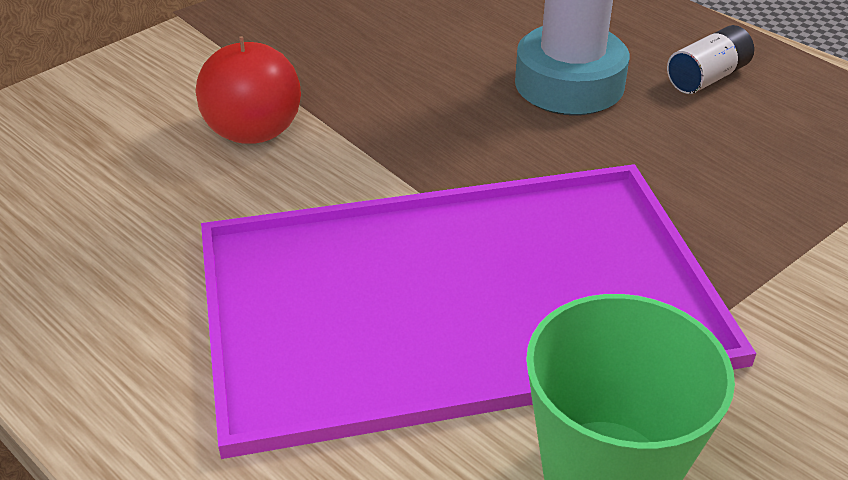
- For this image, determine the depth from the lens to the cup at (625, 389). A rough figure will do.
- Relative to the camera, the cup at (625, 389) sits at a depth of 479 mm.
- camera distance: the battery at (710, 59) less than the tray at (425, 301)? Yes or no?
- No
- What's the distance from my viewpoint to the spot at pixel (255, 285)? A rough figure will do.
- Looking through the camera, the spot at pixel (255, 285) is about 568 mm away.
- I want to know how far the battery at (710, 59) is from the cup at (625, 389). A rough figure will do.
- Measured point to point, the battery at (710, 59) and the cup at (625, 389) are 327 mm apart.
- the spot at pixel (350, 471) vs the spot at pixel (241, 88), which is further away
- In terms of distance to the camera, between the spot at pixel (350, 471) and the spot at pixel (241, 88) the larger belongs to the spot at pixel (241, 88).
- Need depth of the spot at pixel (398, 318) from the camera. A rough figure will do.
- The spot at pixel (398, 318) lies at roughly 548 mm from the camera.
